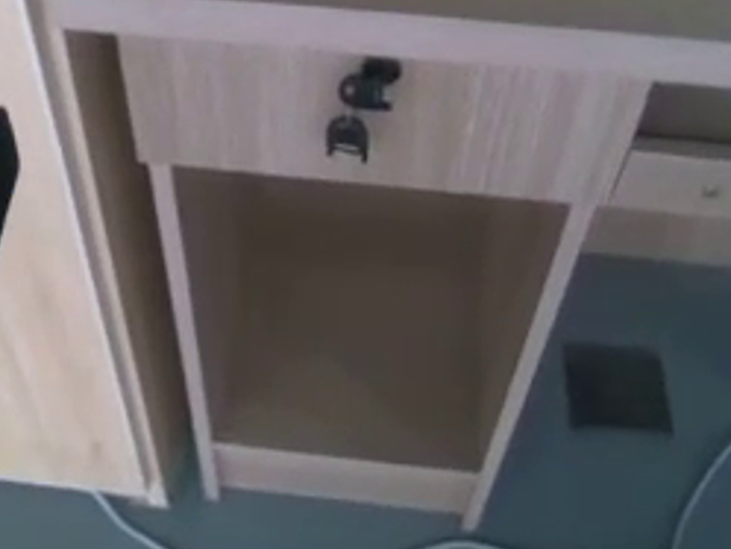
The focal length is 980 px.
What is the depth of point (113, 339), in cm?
73.7
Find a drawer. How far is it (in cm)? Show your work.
Location: (494, 130)
Endpoints: (131, 101), (623, 142)
Apparent span = √((623 − 131)² + (142 − 101)²) = 494 px
Physical span ≈ 27.4 cm
Depth = focal length × physical span / apparent span = 980 × 27.4 / 494 = 54.4 cm
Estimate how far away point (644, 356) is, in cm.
111.1
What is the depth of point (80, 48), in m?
0.547
